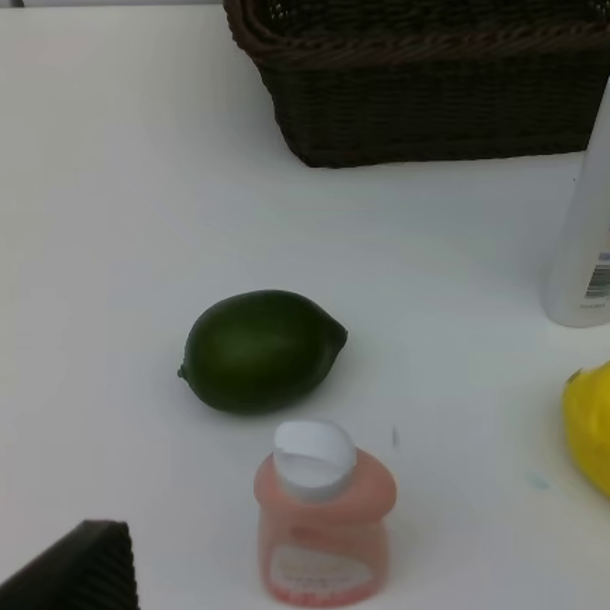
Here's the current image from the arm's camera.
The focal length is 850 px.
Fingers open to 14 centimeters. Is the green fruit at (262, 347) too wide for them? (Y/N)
N.
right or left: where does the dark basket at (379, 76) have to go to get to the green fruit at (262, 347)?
Left.
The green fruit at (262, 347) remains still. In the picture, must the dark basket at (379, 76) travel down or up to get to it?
Down.
